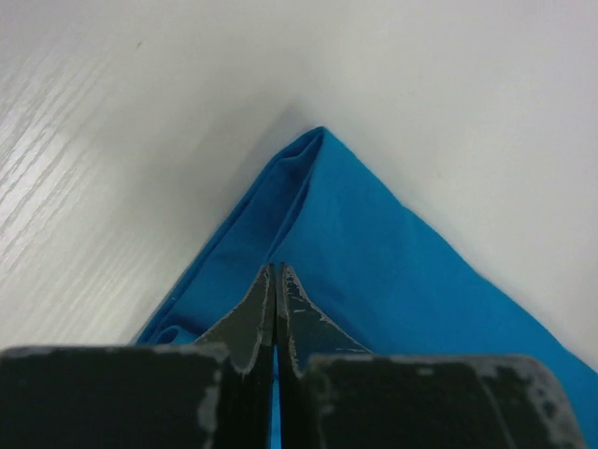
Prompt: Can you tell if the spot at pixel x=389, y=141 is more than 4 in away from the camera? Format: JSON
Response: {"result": true}

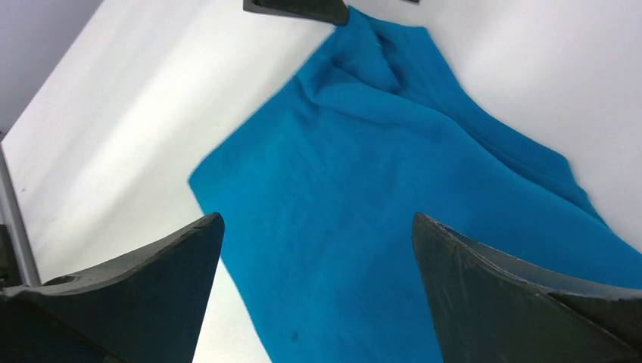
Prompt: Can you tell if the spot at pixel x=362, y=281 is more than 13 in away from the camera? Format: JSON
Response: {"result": false}

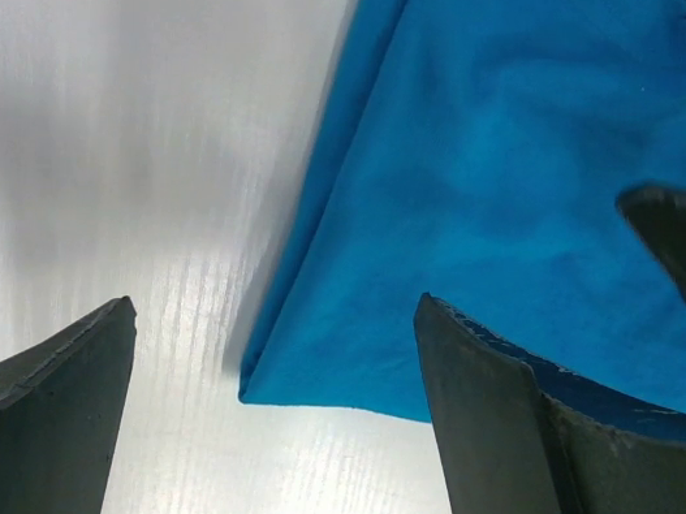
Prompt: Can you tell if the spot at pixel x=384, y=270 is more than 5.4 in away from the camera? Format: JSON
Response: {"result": true}

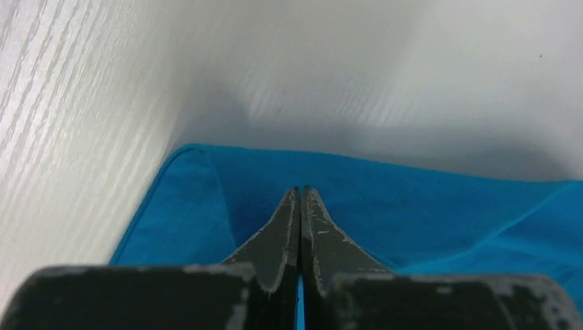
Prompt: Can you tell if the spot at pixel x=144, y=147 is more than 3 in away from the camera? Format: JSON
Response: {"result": true}

